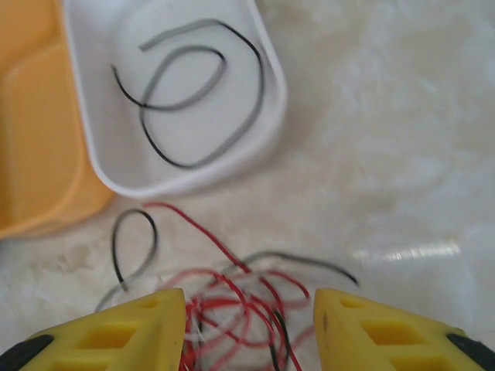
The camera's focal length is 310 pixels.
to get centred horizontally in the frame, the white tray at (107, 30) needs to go right.
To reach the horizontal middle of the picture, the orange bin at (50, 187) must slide right.
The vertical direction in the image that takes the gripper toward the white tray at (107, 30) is up.
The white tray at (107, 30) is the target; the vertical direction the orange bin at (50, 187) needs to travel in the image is up.
